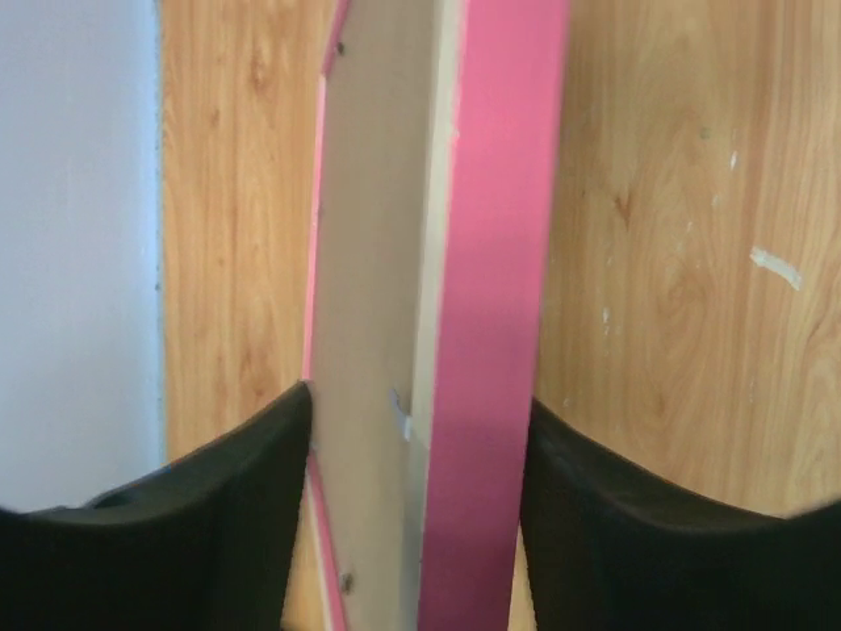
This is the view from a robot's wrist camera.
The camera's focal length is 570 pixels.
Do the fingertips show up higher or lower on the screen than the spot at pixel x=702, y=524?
higher

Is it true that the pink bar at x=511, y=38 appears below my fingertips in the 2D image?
no

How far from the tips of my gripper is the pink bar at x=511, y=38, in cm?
8.8

